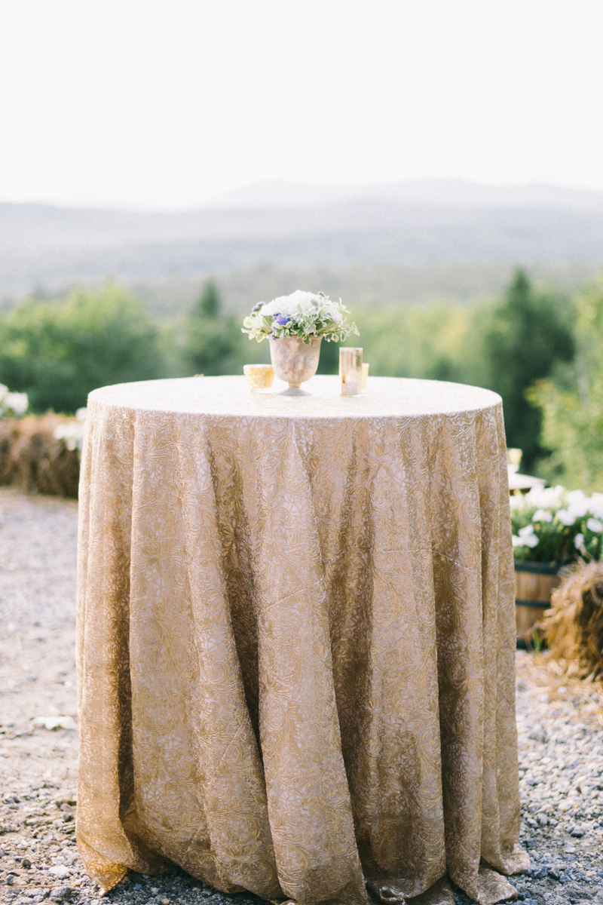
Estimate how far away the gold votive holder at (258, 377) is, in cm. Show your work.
Opposite edges: (243, 373), (274, 373)
Physical size ≈ 10.5 cm
Size in the image = 274 - 243 = 31 px
Focal length ≈ 750 px
Depth = focal length × physical size / size in the image = 750 × 10.5 / 31 = 254.0 cm
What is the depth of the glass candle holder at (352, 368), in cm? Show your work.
Opposite edges: (350, 347), (350, 395)
Physical size ≈ 15.8 cm
Size in the image = 395 - 347 = 48 px
Depth = focal length × physical size / size in the image = 750 × 15.8 / 48 = 246.9 cm
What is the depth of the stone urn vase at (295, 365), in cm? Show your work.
Opposite edges: (294, 336), (294, 395)
Physical size ≈ 19.5 cm
Size in the image = 395 - 336 = 59 px
Depth = focal length × physical size / size in the image = 750 × 19.5 / 59 = 247.9 cm
